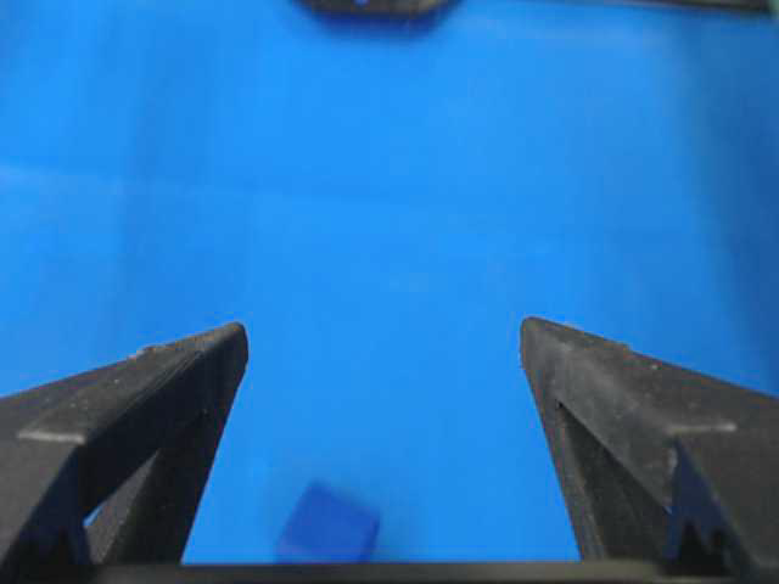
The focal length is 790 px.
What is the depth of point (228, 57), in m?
0.606
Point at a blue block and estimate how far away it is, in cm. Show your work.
Pixel: (329, 529)
Endpoints: (290, 517), (368, 557)
Size in the image = √((368 - 290)² + (557 - 517)²) = 88 px
Physical size ≈ 4.1 cm
Distance = focal length · physical size / size in the image = 790 · 4.1 / 88 = 36.8 cm
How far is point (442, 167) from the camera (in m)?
0.561
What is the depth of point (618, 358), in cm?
12.1
